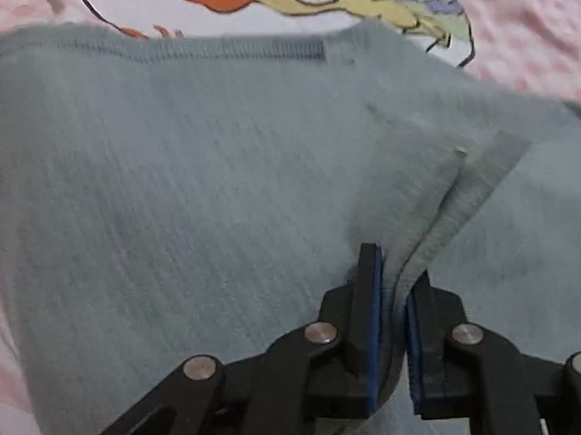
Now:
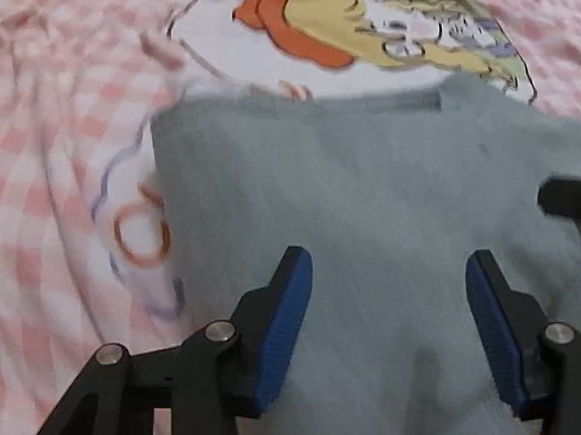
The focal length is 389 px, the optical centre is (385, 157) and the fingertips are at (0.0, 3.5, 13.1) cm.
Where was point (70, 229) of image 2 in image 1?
out of view
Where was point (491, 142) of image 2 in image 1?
[389, 104]
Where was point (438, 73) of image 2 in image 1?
[349, 21]
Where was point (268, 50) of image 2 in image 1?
out of view
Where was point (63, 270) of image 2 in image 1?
out of view
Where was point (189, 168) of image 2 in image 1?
out of view
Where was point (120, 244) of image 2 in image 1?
out of view
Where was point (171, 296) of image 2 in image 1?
out of view
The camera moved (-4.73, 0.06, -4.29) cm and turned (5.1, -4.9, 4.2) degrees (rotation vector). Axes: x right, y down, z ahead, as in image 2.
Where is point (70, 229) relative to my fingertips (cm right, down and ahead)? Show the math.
Same point in image 1: out of view, so can't triangulate
Depth ~ 12.7 cm
Right of the camera ~ -13.9 cm
Down from the camera ~ 3.2 cm
Offset = (right, down, depth) - fingertips = (-13.9, 3.2, 12.7) - (0.0, 3.5, 13.1) = (-13.9, -0.3, -0.4) cm
If I closed now, would that point be between the fingertips? no
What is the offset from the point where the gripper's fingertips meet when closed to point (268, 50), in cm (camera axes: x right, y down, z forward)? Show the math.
Same point in image 1: out of view, so can't triangulate
Depth ~ 26.0 cm
Right of the camera ~ -8.3 cm
Down from the camera ~ -7.6 cm
Offset = (right, down, depth) - fingertips = (-8.3, -7.6, 26.0) - (0.0, 3.5, 13.1) = (-8.3, -11.1, 12.9) cm
If I closed now, would that point be between the fingertips? no
